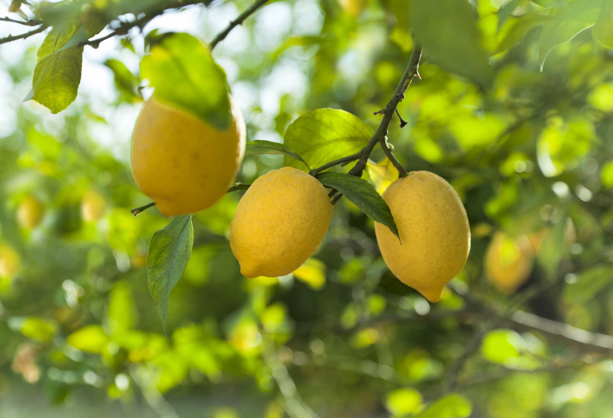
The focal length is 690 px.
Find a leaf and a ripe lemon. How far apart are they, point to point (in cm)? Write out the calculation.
Leaf: at (168, 260), depth ≈ 41.6 cm
Ripe lemon: at (425, 232), depth ≈ 44.5 cm
Gap in the image plane ≈ 16.1 cm
Depth gap = 44.5 - 41.6 = 2.9 cm
Straight-line distance = √(gap in the image plane² + depth gap²) = √(16.1² + 2.9²) = 16.4 cm
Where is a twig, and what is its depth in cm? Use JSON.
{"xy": [387, 114], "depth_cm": 44.9}
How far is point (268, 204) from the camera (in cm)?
42.3
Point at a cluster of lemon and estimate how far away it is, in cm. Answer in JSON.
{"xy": [291, 202], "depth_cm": 42.0}
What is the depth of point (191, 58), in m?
0.317
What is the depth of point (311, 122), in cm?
49.0
